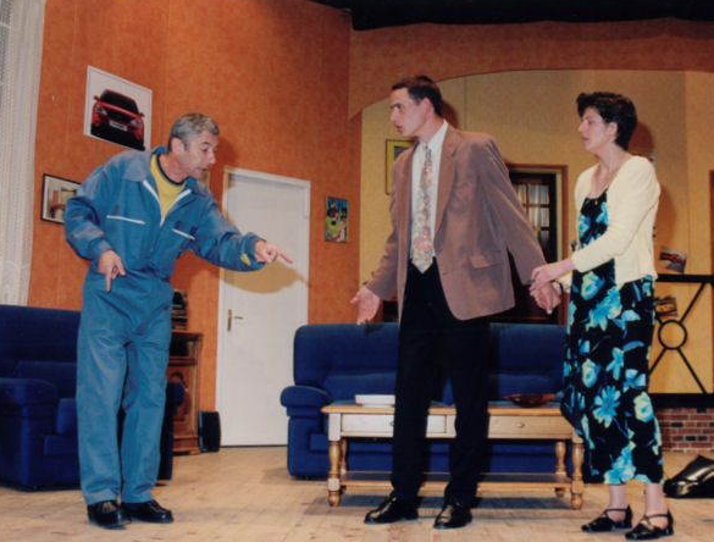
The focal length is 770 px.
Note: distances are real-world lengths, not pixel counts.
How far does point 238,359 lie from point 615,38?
479cm

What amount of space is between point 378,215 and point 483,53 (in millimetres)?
1900

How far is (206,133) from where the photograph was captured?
2.79 m

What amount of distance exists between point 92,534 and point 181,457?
2.89m

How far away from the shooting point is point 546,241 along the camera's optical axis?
8151 millimetres

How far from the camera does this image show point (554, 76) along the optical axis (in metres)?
8.16

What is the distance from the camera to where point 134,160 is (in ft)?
9.26

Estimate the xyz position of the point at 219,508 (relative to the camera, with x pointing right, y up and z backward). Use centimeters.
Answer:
(-56, -97, -312)

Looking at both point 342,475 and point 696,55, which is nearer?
point 342,475

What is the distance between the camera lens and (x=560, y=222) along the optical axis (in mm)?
8113

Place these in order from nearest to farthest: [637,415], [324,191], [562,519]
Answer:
[637,415] → [562,519] → [324,191]

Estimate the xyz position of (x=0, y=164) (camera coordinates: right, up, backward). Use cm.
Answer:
(-201, 60, -436)

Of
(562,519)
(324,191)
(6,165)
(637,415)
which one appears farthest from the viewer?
(324,191)

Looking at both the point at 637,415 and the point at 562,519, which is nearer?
the point at 637,415

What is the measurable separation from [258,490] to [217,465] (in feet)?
3.80

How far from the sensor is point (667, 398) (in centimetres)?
641

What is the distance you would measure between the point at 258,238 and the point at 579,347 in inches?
48.3

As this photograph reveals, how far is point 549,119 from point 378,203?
208 centimetres

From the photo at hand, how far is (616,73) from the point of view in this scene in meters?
8.00

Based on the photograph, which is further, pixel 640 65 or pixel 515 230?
pixel 640 65

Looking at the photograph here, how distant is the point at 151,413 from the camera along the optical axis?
2.78 m

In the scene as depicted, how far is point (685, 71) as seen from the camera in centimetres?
782

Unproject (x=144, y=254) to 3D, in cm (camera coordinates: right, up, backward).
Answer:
(-76, 6, -277)
